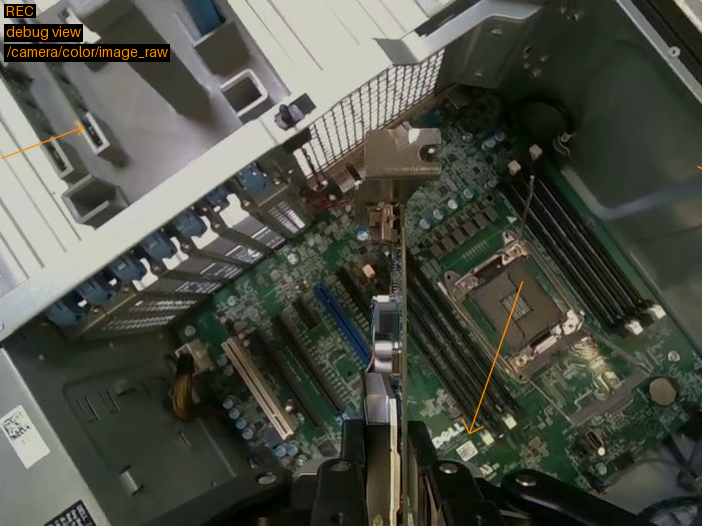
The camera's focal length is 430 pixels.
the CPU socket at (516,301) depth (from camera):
33.1 centimetres.
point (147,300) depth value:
25.8 centimetres.
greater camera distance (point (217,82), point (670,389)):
Point (217,82).
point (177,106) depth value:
36.5 centimetres.
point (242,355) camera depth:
32.9 centimetres.
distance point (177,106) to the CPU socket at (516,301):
32.1 centimetres.
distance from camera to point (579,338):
31.6 centimetres.
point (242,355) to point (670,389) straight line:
31.8 centimetres.
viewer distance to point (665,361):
31.9 centimetres.
